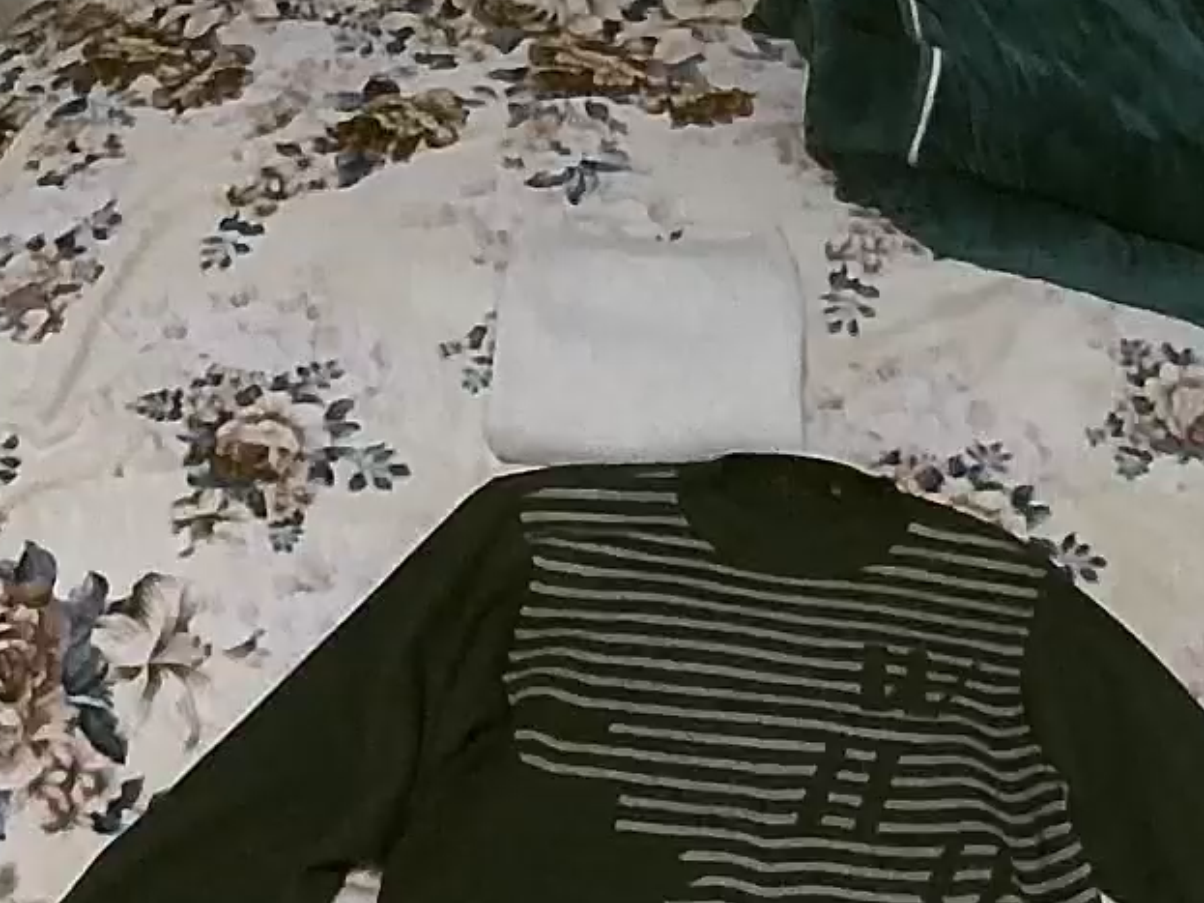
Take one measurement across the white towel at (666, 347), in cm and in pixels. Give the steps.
Physical size ≈ 23.8 cm
Opposite edges: (495, 347), (801, 347)
Size in pixels = 801 − 495 = 306 px
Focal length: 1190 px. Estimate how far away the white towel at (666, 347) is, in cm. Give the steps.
Distance from the camera = focal length × physical size / size in pixels = 1190 × 23.8 / 306 = 92.6 cm
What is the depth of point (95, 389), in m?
0.94
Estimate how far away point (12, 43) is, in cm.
130.2
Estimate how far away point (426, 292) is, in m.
0.99
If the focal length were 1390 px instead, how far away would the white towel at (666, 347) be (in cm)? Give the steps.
Distance from the camera = focal length × physical size / size in pixels = 1390 × 23.8 / 306 = 108.1 cm
